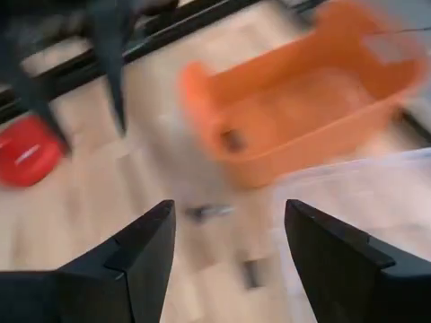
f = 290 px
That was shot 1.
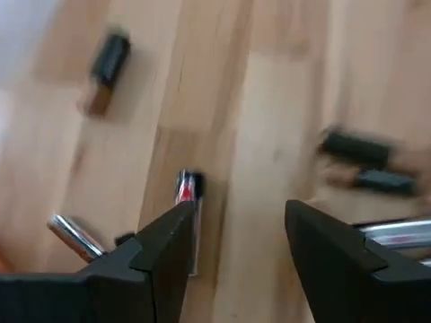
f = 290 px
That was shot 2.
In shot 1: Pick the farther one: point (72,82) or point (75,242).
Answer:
point (72,82)
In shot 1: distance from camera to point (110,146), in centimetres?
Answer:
51.2 centimetres
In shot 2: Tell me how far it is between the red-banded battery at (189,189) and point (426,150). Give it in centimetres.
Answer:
12.4 centimetres
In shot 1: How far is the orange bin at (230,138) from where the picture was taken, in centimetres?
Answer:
46.7 centimetres
